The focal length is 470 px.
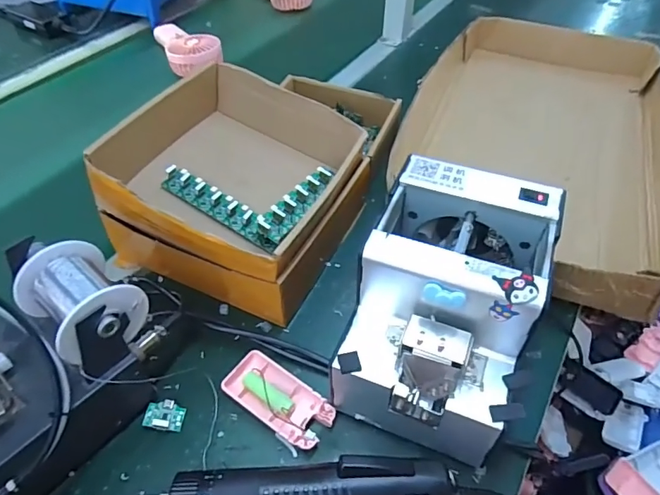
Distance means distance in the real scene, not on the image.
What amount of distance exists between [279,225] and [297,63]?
1.670ft

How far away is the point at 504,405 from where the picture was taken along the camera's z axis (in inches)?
12.56

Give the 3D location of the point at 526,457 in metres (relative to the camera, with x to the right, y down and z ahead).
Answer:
(0.159, 0.171, 0.383)

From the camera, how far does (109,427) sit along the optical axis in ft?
1.25

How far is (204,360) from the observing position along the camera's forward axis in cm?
42.5

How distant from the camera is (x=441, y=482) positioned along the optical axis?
1.081 ft

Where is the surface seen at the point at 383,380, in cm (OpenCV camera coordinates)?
(3.8, 9.4, 33.5)

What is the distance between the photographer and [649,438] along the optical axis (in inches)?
26.20

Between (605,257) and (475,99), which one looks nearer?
(605,257)

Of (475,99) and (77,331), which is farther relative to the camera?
(475,99)

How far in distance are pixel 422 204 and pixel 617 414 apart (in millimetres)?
554

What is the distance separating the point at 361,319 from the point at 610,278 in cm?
24.2

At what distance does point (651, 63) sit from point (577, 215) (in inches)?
13.62

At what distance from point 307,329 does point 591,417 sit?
0.49 metres

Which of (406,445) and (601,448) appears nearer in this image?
(406,445)

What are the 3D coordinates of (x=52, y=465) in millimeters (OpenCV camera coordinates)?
(-206, 162, 351)

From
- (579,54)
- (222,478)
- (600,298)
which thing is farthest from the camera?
(579,54)

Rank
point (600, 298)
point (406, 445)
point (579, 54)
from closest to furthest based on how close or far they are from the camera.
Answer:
point (406, 445), point (600, 298), point (579, 54)

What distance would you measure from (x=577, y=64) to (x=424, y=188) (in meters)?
0.56

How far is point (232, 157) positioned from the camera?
0.54m

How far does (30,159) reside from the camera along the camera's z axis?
0.75 meters

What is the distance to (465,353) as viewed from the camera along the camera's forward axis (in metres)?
0.32

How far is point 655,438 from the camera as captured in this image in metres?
0.67
